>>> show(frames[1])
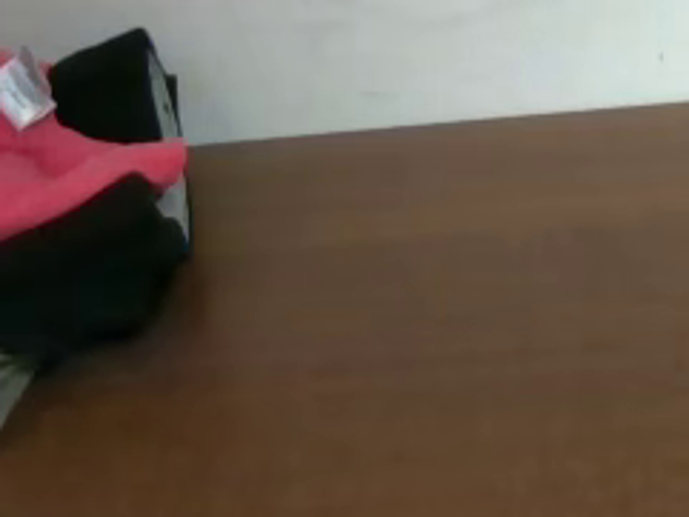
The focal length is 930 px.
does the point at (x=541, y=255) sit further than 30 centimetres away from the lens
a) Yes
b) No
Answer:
a
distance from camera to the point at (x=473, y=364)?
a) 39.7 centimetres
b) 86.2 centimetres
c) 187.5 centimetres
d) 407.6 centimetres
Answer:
a
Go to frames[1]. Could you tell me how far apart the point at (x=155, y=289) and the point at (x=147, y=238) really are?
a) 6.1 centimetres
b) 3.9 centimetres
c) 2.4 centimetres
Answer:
c
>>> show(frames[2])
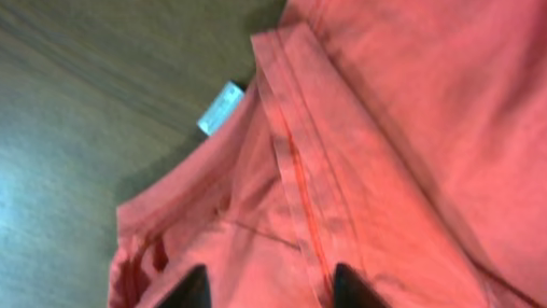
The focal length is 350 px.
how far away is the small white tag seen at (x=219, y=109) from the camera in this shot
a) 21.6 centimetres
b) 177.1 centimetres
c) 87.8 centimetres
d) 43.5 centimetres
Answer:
a
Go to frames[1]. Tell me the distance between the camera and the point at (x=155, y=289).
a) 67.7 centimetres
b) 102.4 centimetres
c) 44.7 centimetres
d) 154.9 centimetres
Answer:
c
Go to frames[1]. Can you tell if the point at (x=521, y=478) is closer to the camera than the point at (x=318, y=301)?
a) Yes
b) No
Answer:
a
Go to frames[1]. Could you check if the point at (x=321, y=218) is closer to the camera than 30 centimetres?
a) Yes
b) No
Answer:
b
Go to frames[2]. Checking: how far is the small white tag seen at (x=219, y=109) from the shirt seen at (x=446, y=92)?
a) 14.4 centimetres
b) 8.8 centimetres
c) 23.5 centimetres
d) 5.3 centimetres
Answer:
a
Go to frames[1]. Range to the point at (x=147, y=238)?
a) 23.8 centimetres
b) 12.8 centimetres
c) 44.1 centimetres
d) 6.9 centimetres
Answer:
c
